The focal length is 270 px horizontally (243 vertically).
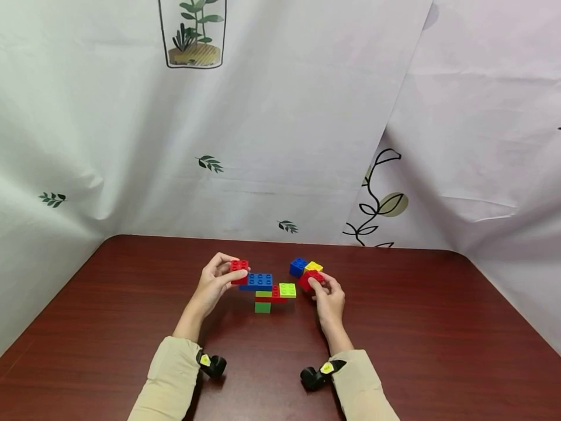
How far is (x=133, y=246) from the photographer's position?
2.354 feet

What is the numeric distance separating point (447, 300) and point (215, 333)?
1.659ft

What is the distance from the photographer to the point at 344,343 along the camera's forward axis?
0.464 meters

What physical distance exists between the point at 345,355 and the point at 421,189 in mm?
433

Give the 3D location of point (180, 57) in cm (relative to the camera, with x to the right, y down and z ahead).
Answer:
(-17.5, -29.8, 45.8)

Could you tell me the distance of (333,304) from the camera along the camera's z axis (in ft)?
1.698

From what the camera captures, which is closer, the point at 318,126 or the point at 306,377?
the point at 306,377

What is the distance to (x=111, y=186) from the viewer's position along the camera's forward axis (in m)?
0.610

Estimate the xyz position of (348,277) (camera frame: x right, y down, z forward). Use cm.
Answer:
(16.1, 17.9, 66.4)

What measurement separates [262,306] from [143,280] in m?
0.294

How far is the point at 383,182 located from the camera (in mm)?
664

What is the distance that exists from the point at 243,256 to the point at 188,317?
0.278 m

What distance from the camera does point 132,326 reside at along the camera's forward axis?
50.2cm

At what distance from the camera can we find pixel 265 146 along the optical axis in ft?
1.904

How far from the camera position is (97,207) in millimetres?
621

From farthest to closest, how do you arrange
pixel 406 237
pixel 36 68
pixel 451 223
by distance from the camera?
pixel 406 237 > pixel 451 223 > pixel 36 68

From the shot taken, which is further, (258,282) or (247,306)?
(247,306)

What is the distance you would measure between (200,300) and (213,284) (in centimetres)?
3.5

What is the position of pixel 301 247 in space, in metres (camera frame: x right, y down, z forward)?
(0.055, 0.109, 0.720)

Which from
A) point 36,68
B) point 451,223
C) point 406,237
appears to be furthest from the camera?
point 406,237

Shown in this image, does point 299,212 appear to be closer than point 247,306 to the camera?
No

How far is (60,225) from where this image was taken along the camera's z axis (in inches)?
20.12

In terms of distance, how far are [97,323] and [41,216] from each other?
0.250m
